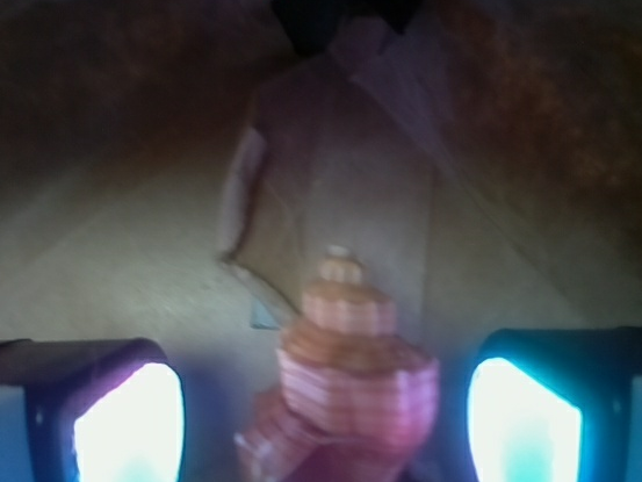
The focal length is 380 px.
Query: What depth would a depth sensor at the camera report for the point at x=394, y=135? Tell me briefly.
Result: The point at x=394, y=135 sits 8.8 cm from the camera.
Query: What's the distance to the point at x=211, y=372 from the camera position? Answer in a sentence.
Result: The point at x=211, y=372 has a depth from the camera of 8.4 cm.
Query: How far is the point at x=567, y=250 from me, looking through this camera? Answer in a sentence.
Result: The z-distance from the camera to the point at x=567, y=250 is 8.7 cm.
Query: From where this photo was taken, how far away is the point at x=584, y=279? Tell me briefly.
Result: The camera depth at the point at x=584, y=279 is 8.7 cm.
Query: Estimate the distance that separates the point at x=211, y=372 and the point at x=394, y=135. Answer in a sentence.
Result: As the crow flies, the point at x=211, y=372 to the point at x=394, y=135 is 6.8 cm.
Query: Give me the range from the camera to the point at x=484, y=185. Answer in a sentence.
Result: The distance between the lens and the point at x=484, y=185 is 8.8 cm.
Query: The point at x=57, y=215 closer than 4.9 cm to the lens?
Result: No.
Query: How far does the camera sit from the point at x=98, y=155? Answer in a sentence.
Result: Looking through the camera, the point at x=98, y=155 is about 8.8 cm away.
